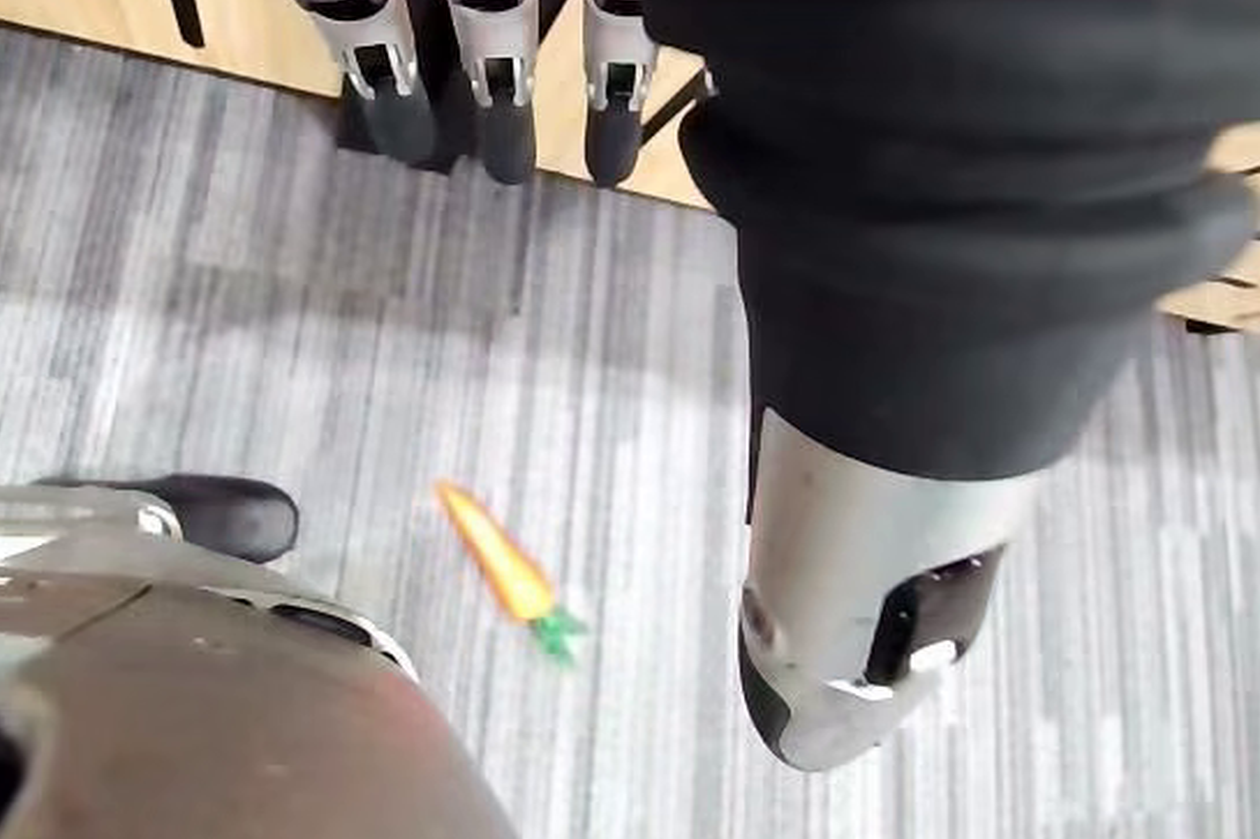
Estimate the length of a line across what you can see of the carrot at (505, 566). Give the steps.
True size ≈ 20.1 cm
Endpoints: (441, 481), (572, 655)
Size in the image = √((572 − 441)² + (655 − 481)²) = 218 px
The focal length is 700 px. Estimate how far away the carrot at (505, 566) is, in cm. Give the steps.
Depth = focal length × true size / size in the image = 700 × 20.1 / 218 = 64.5 cm
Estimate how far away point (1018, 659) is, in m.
0.82
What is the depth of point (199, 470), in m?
0.57
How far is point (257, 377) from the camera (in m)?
0.59
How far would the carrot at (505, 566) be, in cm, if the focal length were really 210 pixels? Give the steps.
Depth = focal length × true size / size in the image = 210 × 20.1 / 218 = 19.4 cm
